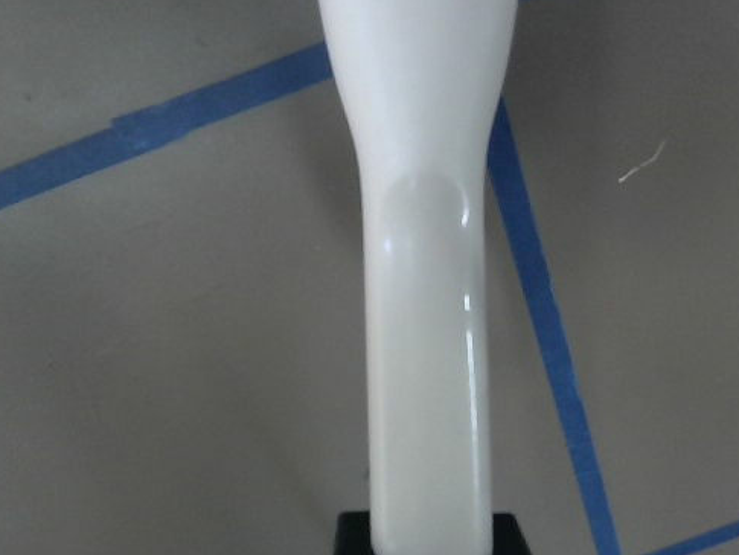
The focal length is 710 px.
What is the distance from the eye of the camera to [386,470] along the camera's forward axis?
133mm

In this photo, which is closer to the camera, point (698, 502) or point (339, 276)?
point (339, 276)

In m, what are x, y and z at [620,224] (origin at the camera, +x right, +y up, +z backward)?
(0.083, 0.017, -0.233)

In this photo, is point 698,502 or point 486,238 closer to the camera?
point 486,238

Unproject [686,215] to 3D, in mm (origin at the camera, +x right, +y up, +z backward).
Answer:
(105, 20, -235)

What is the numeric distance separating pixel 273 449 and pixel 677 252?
0.157 m

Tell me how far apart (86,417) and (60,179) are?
8.3 cm

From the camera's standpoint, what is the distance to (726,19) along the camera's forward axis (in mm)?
209

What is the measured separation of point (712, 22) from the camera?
0.209 metres

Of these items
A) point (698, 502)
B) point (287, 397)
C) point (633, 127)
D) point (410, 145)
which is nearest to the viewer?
point (410, 145)

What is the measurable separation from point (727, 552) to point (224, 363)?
0.237m

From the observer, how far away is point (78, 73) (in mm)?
192

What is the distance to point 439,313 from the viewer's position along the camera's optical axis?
0.433 feet

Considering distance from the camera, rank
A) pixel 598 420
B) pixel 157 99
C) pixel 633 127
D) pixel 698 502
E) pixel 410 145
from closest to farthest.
pixel 410 145
pixel 157 99
pixel 633 127
pixel 598 420
pixel 698 502

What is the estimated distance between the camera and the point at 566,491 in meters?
0.278

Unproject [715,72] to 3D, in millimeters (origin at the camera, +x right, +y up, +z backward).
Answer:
(105, 62, -216)

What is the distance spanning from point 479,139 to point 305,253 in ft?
0.316

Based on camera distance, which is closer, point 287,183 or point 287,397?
point 287,183

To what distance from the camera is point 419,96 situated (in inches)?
5.22

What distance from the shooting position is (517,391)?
10.04 inches

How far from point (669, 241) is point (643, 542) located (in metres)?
0.139

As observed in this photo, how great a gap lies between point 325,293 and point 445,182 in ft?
0.338

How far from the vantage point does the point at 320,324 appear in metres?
0.234
